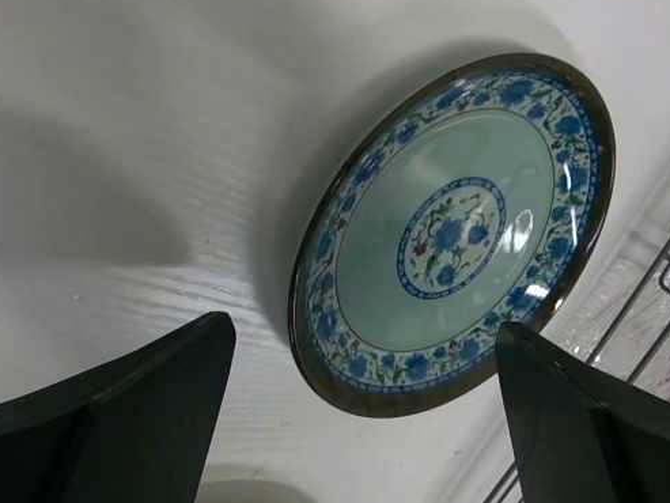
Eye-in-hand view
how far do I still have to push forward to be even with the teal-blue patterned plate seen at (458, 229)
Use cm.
6.3 cm
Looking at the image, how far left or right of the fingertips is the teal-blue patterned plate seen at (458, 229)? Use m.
0.035 m to the right
